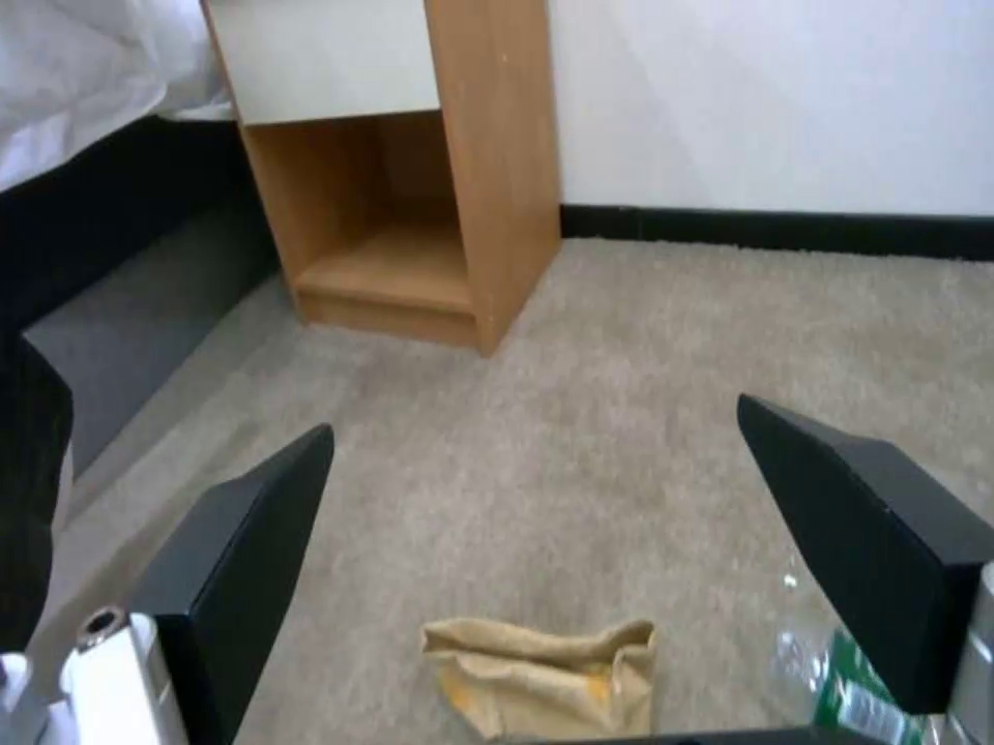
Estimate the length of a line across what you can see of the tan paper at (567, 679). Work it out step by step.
Real size: about 17.7 cm
Edge pixels: (435, 678), (654, 681)
Size in pixels = sqrt((654 - 435)^2 + (681 - 678)^2) = 219 px
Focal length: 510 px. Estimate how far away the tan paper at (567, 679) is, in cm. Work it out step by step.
Depth = focal length * real size / size in pixels = 510 * 17.7 / 219 = 41.2 cm
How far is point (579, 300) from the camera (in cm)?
83.8
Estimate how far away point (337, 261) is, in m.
0.939
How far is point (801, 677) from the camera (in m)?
0.405
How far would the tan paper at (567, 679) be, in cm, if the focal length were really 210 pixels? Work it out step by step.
Depth = focal length * real size / size in pixels = 210 * 17.7 / 219 = 17.0 cm
